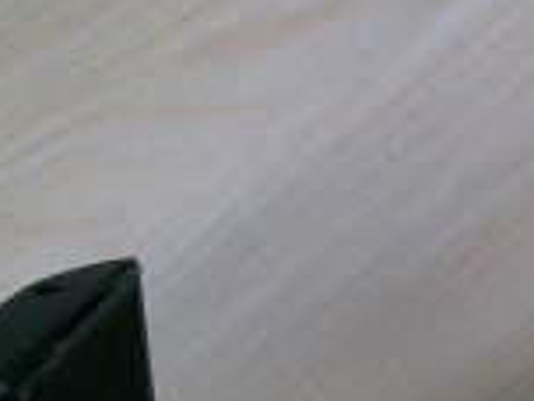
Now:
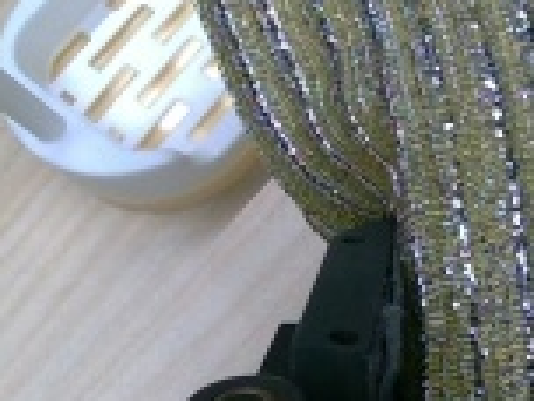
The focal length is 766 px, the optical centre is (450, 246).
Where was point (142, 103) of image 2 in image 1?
out of view
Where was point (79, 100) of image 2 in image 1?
out of view
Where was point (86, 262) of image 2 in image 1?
out of view
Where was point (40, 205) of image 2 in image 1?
out of view
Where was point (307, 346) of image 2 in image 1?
on the gripper
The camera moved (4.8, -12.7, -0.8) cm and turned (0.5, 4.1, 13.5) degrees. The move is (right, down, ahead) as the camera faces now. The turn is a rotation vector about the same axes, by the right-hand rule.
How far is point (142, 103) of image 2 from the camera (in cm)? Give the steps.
In image 1: out of view, so can't triangulate
Depth by eye ≈ 19.5 cm
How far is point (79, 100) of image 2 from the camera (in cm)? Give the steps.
In image 1: out of view, so can't triangulate
Depth by eye ≈ 19.6 cm
